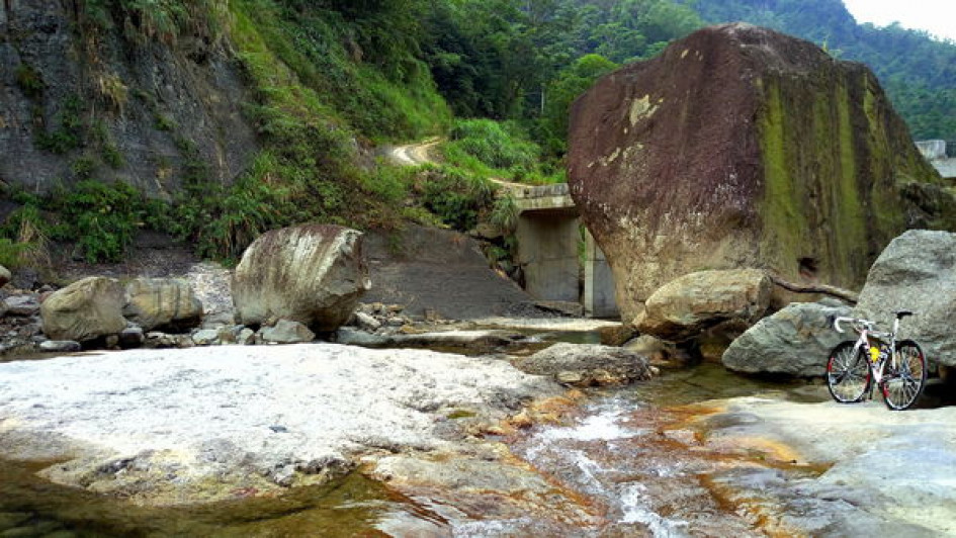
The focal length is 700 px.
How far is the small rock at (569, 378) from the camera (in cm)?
828.1
